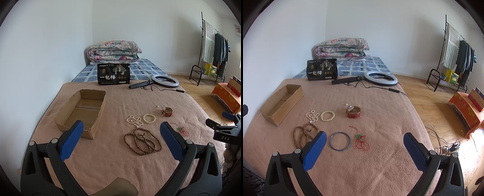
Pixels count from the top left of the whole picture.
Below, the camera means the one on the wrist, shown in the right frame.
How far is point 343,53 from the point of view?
1.086m

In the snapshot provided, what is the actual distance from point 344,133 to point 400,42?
1.800 metres

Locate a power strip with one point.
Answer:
(449,148)

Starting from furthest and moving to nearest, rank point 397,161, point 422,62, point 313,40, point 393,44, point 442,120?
point 422,62 → point 393,44 → point 313,40 → point 442,120 → point 397,161

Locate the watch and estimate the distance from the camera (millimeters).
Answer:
[353, 112], 388 millimeters

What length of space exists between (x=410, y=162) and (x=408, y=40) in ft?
6.232

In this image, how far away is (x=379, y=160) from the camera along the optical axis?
0.238 metres

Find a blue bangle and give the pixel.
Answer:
(340, 141)

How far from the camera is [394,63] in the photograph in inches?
64.03

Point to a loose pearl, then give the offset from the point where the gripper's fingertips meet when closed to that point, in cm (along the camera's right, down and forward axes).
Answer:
[346, 104], offset (-8.1, -3.8, 28.7)

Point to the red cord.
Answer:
[362,142]

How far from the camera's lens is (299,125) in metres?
0.301

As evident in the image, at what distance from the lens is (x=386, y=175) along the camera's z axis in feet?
0.659

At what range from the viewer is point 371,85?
1.929ft

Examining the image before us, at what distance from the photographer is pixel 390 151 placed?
0.262 meters

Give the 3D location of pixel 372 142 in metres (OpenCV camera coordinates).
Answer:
(0.027, 0.124, 0.284)

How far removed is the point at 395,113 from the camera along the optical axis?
15.77 inches

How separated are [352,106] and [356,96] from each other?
0.356 feet

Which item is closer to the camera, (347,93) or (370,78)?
(347,93)

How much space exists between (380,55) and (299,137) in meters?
1.731

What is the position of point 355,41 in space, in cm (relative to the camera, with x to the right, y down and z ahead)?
(-10.9, -79.9, 97.5)

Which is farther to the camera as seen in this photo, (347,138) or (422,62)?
(422,62)
